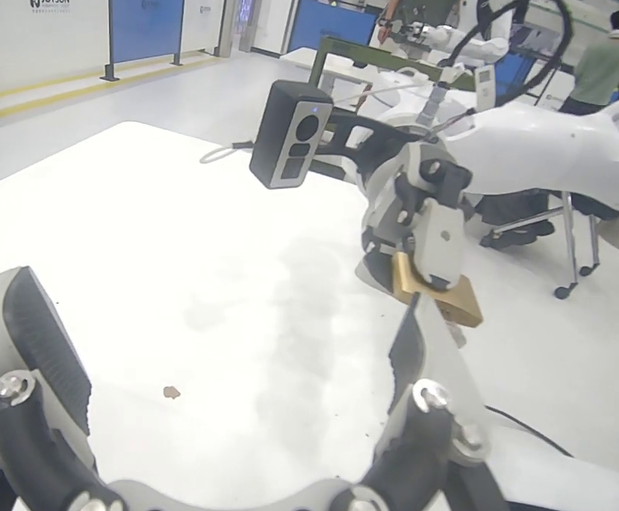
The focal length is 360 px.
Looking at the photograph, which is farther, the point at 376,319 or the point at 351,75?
the point at 351,75

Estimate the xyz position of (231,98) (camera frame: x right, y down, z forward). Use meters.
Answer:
(-0.765, -1.557, 3.537)

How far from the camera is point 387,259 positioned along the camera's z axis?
22.7cm

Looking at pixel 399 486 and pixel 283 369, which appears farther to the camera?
pixel 283 369

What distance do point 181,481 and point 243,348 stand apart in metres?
0.13

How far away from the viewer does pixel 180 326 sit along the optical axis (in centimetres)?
32.8

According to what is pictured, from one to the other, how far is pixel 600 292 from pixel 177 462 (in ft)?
9.32

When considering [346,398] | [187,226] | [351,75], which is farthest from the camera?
[351,75]

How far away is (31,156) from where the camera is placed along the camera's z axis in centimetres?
162.8

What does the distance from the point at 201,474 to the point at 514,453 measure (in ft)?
2.15

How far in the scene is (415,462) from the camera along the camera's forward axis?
0.07 m

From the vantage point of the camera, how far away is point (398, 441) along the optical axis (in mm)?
80

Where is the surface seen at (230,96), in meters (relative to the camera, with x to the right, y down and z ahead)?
(-0.795, -1.612, 3.607)

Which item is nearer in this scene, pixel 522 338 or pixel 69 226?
pixel 69 226

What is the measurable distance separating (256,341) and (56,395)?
27.5 centimetres

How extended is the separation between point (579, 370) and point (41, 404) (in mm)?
2047

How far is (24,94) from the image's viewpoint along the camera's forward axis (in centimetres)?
214.0

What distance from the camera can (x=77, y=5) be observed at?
2380 millimetres

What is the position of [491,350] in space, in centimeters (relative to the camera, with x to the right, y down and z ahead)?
(74.1, 38.9, 157.3)

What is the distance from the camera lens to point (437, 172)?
0.753 ft

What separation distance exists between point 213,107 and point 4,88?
5.302ft

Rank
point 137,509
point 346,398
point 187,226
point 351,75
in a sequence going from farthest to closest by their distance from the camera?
1. point 351,75
2. point 187,226
3. point 346,398
4. point 137,509

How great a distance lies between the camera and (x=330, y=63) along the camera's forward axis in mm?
2147
